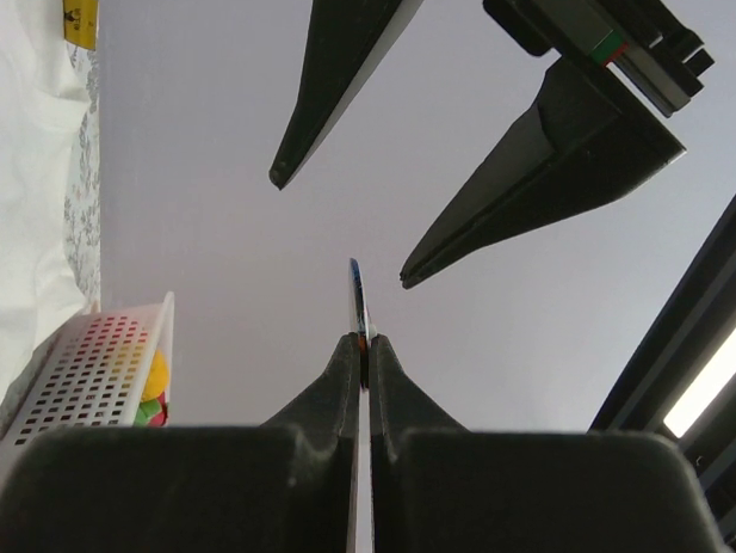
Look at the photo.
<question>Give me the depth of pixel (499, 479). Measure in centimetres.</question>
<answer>3.2</answer>
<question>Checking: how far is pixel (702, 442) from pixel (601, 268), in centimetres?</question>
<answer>134.3</answer>
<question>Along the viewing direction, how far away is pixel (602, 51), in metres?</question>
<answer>0.110</answer>
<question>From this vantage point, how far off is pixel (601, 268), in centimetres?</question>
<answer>82.2</answer>
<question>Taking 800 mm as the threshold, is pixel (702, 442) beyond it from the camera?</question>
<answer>Yes.</answer>
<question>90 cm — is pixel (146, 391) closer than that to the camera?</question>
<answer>Yes.</answer>
